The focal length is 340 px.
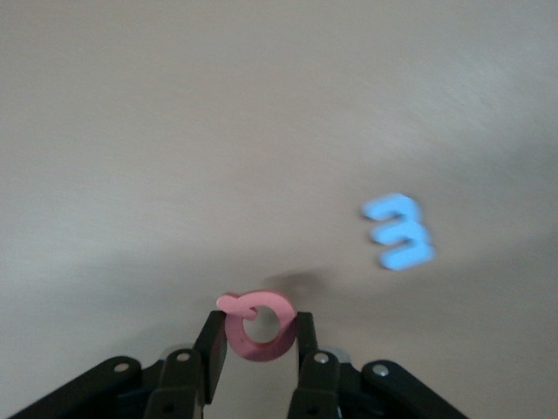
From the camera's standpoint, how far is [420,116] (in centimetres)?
17.9

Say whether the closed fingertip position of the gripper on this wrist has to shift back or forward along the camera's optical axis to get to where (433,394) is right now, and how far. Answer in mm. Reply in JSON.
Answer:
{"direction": "back", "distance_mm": 66}

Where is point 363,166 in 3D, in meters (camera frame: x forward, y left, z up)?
(0.183, -0.044, 0.025)

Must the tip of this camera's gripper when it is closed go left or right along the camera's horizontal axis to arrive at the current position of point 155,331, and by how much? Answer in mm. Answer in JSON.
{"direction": "left", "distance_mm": 63}

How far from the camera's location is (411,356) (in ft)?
0.600

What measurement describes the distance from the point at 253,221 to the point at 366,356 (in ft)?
0.319

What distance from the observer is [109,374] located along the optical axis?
0.104 m

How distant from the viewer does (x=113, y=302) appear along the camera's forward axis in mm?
198

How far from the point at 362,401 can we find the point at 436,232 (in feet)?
0.349

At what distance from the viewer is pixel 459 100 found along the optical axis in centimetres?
17.7

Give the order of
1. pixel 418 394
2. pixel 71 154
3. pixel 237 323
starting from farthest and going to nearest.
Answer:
1. pixel 71 154
2. pixel 237 323
3. pixel 418 394

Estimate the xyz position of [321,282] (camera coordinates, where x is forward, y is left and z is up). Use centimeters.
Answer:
(18.7, -2.2, -3.8)

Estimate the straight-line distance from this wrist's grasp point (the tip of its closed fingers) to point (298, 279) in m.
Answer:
0.040

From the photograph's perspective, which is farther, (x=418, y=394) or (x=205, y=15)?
(x=205, y=15)

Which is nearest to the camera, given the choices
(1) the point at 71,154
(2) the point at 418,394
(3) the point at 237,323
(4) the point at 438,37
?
(2) the point at 418,394

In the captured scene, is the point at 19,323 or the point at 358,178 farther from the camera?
the point at 19,323

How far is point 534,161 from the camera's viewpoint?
0.572 ft

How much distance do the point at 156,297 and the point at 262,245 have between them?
70 millimetres

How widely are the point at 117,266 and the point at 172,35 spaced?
137 millimetres

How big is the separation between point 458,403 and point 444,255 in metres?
0.081

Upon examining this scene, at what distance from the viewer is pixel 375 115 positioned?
18.2 centimetres

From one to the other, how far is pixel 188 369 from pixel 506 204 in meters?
0.172

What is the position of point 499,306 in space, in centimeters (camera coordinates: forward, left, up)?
(17.8, -11.6, -5.0)

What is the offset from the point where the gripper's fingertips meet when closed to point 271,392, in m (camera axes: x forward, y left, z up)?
(0.027, -0.005, -0.039)

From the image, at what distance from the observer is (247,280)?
0.625 ft

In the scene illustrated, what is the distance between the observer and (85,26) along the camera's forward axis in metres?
0.194
